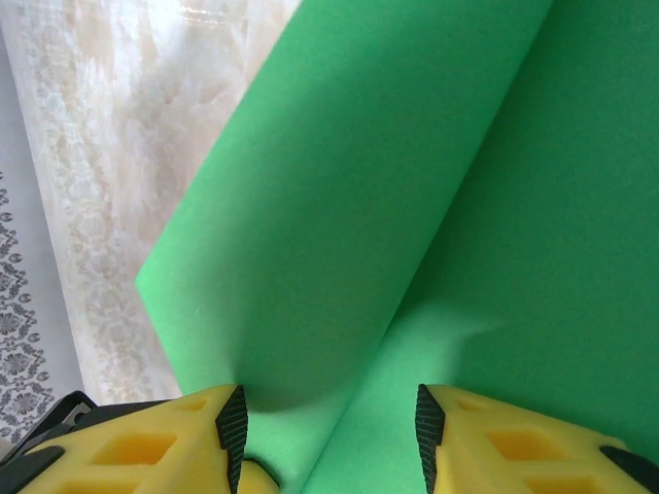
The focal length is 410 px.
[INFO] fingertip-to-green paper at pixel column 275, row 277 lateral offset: 1.1 cm to the left.
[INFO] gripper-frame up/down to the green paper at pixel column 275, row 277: 3.3 cm up.
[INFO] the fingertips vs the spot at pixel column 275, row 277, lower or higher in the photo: Lower.
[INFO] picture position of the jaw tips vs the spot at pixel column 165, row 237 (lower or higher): Lower.
